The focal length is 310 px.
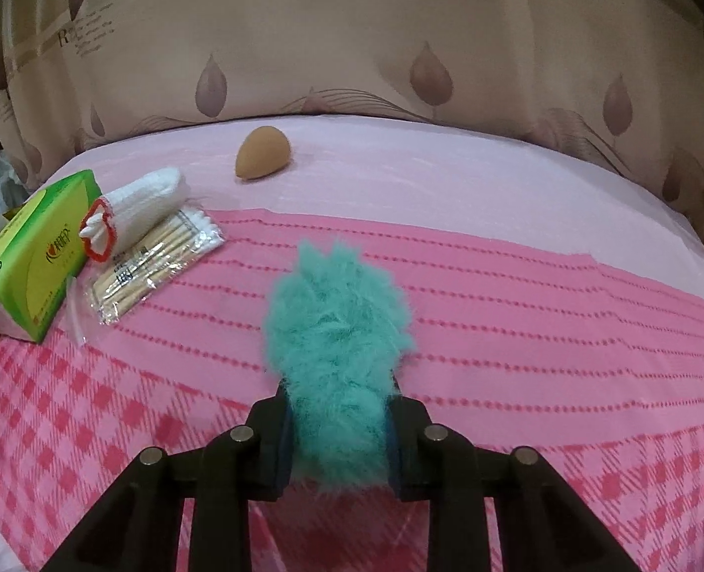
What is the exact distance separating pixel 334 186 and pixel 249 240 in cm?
8.1

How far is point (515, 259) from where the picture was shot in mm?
176

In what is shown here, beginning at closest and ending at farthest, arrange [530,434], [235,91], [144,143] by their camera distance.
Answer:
1. [530,434]
2. [235,91]
3. [144,143]

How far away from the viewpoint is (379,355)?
108 mm

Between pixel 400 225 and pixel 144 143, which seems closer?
pixel 400 225

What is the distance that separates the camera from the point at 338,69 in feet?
0.962

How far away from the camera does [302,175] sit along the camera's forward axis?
0.793 ft

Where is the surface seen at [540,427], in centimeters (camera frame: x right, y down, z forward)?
(8.5, 6.1, 10.7)

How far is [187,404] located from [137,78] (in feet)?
1.574

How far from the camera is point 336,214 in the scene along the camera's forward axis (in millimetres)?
204

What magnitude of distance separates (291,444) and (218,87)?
0.419 metres

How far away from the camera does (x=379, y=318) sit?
0.383ft

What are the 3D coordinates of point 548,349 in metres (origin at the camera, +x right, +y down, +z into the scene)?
(0.102, 0.031, 0.133)

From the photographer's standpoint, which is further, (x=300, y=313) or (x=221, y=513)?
(x=300, y=313)

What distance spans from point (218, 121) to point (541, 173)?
15.96 inches

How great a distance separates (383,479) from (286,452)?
0.032 m

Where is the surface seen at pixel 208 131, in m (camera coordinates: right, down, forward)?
(-0.187, -0.206, 0.338)

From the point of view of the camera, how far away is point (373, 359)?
0.350 feet

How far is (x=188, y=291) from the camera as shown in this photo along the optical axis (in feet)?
0.524

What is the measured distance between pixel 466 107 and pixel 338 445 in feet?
1.177

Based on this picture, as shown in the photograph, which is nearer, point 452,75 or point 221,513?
point 221,513

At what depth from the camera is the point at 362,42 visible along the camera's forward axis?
0.262m

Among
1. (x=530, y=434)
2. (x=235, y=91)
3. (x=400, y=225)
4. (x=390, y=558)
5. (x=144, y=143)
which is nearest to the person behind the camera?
(x=390, y=558)
